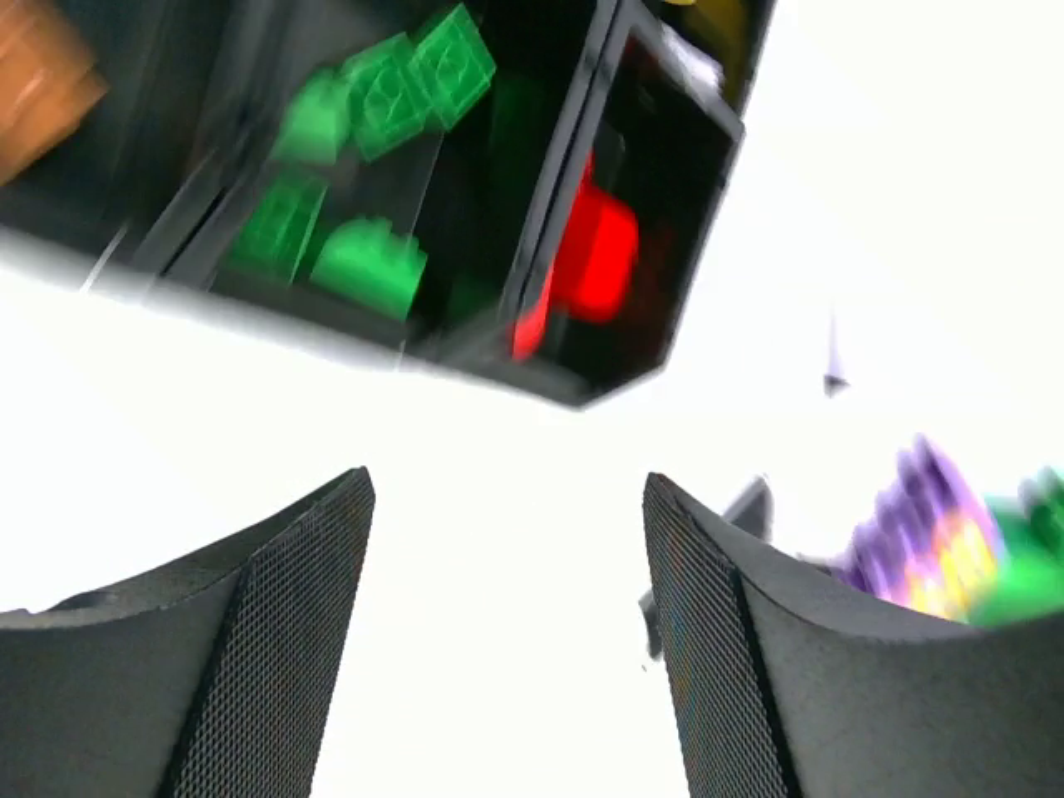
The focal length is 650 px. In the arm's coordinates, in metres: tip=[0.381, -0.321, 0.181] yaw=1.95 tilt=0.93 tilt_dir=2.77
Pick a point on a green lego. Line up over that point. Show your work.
Green lego: at (371, 266)
Spot straight below the gripper: (244, 365)
Error right in the picture ≈ 0.044 m
Error up in the picture ≈ 0.042 m
Picture right, in the arm's axes = (cos(yaw), sin(yaw)) = (cos(1.95), sin(1.95)) = (-0.370, 0.929)
Picture up, in the arm's axes = (-sin(yaw), cos(yaw)) = (-0.929, -0.370)
Move = error right · picture right + error up · picture up = 0.044 · (-0.370, 0.929) + 0.042 · (-0.929, -0.370) = (-0.055, 0.025) m
Target = tip + move = (0.381, -0.321) + (-0.055, 0.025) = (0.326, -0.296) m
Length of the move = √((-0.055)² + 0.025²) = 0.060 m
Lined up before moving (within 0.02 m)? 0.060 ≥ 0.02, so no
